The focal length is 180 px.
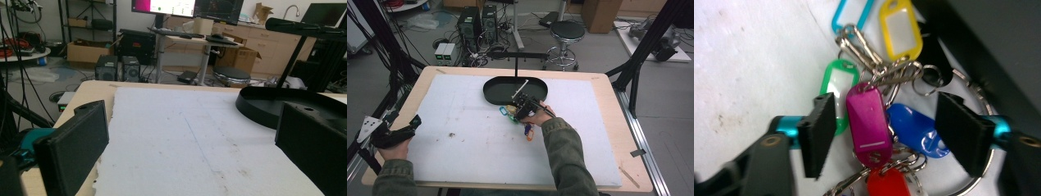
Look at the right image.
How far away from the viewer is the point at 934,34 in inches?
4.41

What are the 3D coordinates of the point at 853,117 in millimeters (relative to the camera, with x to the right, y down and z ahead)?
(-8, 11, 102)

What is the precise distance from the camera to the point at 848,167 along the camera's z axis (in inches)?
4.44

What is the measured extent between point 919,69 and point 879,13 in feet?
0.156

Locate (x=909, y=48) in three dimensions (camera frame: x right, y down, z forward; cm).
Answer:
(2.5, -2.9, 10.6)

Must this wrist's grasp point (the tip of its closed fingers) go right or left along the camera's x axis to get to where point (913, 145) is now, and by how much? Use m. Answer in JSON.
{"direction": "right", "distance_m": 0.019}

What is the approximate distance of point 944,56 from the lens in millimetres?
108

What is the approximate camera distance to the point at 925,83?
11.5 centimetres

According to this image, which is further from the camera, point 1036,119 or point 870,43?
point 870,43

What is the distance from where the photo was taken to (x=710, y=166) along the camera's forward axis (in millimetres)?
116

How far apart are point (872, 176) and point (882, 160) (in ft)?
0.034

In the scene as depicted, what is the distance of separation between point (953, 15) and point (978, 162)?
7.3 cm

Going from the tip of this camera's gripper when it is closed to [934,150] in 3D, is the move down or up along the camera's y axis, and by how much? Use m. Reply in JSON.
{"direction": "down", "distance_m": 0.025}

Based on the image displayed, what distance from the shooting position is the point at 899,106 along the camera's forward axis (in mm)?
107

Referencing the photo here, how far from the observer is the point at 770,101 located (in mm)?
118

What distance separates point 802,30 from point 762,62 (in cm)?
3.5

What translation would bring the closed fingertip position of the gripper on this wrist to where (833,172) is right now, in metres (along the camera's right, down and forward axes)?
(-0.030, 0.041, 0.001)

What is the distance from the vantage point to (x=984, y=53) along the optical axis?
8.9 centimetres

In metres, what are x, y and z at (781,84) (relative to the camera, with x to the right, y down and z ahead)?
(-0.058, -0.009, 0.119)

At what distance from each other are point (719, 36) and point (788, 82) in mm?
61

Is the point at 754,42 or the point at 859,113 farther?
the point at 754,42

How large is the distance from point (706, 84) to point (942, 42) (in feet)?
0.532

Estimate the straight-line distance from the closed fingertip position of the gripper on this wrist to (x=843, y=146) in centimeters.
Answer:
3.5

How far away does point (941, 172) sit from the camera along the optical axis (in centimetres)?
11.1
